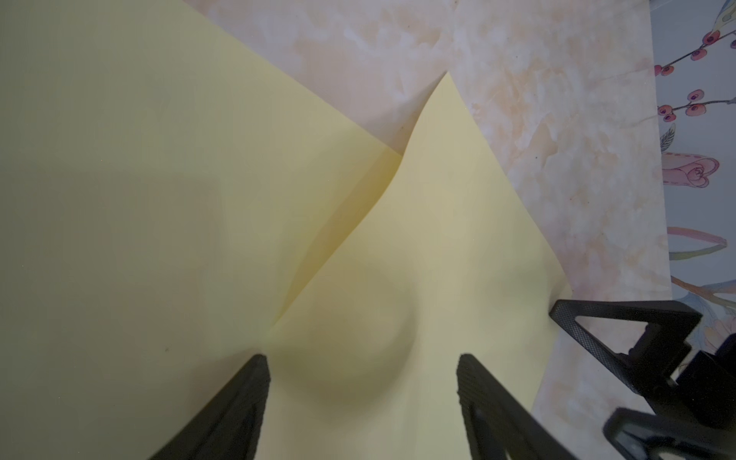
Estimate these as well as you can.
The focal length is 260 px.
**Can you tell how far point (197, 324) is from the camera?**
0.087 m.

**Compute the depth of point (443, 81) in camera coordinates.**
0.145 m.

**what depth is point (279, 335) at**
0.100 m.

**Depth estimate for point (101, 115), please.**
0.076 m.

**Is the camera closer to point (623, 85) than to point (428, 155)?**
No.

